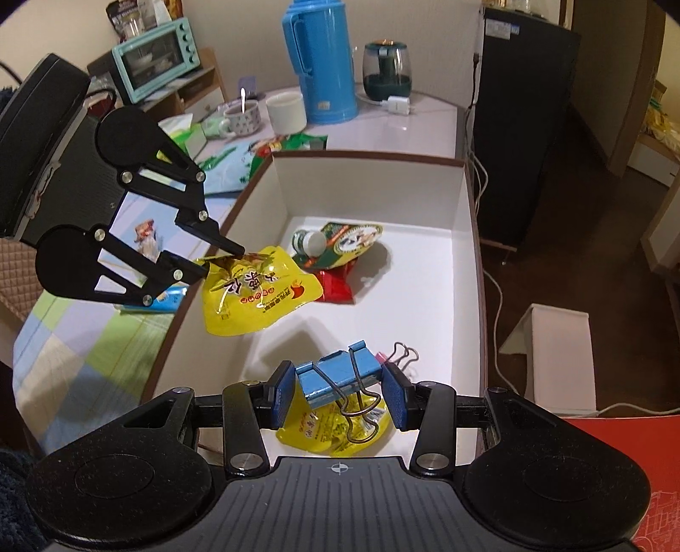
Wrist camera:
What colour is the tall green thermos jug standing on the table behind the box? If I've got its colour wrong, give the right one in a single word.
Blue
Which is closer to the camera if you compare the point at (175, 430) and the blue binder clip @ (340, 376)? Tell me briefly.
The point at (175, 430) is closer.
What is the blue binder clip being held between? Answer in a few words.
The lower gripper's two fingers
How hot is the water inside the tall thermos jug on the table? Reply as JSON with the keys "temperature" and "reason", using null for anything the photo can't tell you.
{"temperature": null, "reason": "The photo can't show how hot the contents are, or whether there is any water inside."}
camera to the point at (577, 204) longer than camera to the point at (477, 508)?
yes
